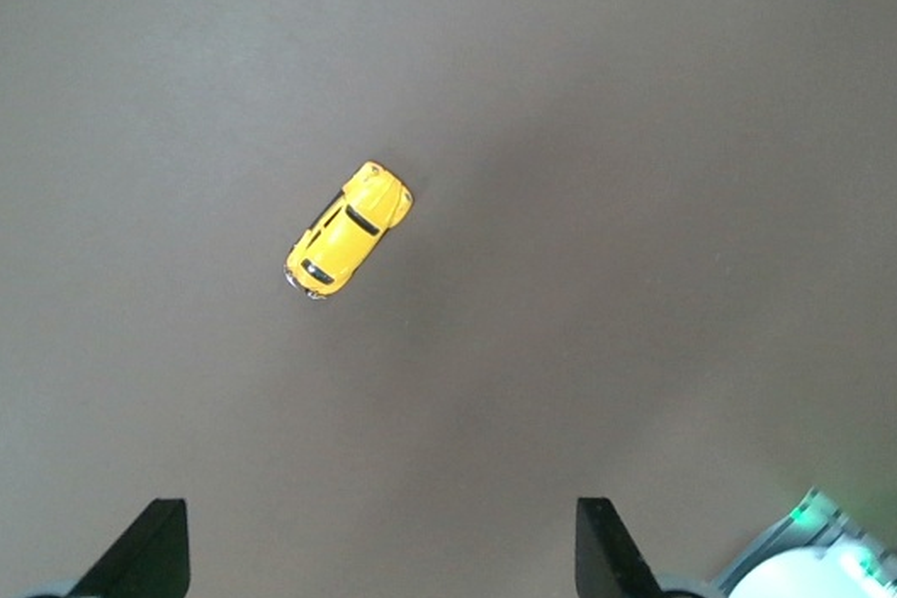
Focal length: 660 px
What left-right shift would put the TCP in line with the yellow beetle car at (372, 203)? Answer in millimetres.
left 28 millimetres
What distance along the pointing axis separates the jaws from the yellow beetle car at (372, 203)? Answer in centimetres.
32.1 centimetres
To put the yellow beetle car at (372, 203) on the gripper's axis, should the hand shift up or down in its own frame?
up
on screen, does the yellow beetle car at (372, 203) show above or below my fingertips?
above
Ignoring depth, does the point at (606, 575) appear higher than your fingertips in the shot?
no
